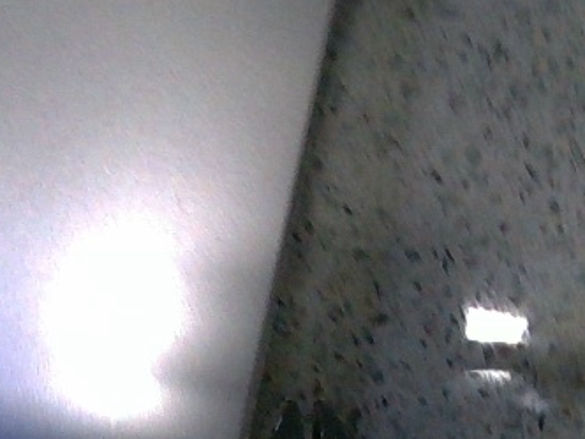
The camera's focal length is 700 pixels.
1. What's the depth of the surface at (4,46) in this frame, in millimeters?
124mm
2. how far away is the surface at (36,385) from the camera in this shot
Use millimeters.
122mm
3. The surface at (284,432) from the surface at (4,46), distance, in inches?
3.3in
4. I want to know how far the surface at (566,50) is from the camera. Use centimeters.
13.1cm
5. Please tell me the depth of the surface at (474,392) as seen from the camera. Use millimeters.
133mm
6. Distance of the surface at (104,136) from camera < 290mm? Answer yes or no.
yes
